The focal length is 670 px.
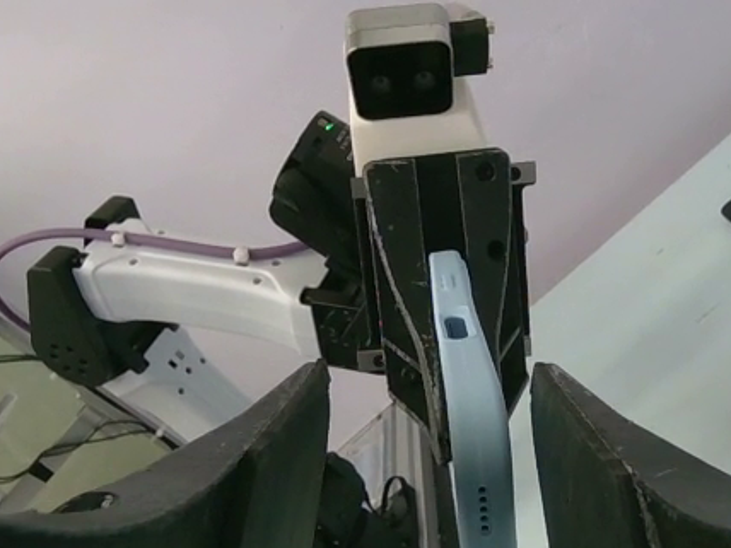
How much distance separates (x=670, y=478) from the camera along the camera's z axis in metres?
0.078

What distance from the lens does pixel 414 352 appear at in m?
0.258

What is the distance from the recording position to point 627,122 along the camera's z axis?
79.5 cm

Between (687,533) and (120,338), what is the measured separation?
19.84 inches

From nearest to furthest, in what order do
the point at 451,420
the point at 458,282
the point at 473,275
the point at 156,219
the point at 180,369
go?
the point at 451,420
the point at 458,282
the point at 473,275
the point at 180,369
the point at 156,219

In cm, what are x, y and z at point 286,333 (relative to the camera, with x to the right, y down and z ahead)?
(-5.0, 3.9, 43.5)

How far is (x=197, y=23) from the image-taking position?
2.533 ft

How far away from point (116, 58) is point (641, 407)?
26.43 inches

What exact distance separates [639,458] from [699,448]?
0.457 meters

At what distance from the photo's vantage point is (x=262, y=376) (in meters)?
0.944

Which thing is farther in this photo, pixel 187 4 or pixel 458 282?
pixel 187 4

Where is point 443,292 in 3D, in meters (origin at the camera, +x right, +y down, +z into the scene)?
(0.023, 0.006, 0.196)

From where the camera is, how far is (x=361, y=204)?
0.275m

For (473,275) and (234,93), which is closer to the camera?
(473,275)

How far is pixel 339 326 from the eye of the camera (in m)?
0.407

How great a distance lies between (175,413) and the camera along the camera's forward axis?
554 millimetres

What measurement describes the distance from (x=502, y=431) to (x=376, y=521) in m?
0.567

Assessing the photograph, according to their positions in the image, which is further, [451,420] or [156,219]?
[156,219]

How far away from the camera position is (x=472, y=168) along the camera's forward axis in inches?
10.32

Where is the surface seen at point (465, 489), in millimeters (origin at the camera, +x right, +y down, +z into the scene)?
(19, 42, 127)

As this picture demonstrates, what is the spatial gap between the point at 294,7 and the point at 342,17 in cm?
5.4

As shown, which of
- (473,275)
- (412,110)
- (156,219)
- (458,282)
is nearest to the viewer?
(458,282)

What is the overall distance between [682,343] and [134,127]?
2.130 ft
